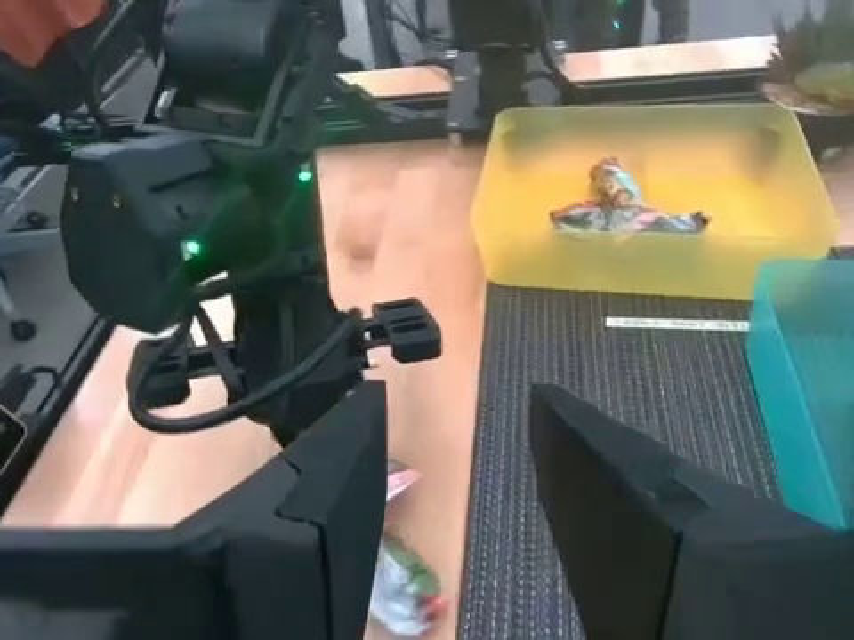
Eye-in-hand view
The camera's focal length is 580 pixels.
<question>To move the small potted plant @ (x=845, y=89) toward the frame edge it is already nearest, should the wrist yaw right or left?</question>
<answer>Left.</answer>
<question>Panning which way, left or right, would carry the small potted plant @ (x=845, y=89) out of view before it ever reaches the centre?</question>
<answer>Left.</answer>
